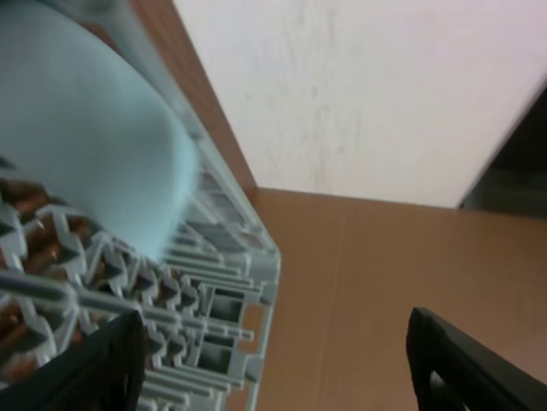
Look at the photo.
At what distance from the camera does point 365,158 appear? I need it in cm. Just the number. 55.3
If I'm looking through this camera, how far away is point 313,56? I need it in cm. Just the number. 38.8
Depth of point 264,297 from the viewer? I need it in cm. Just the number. 50.8
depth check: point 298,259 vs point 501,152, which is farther point 298,259
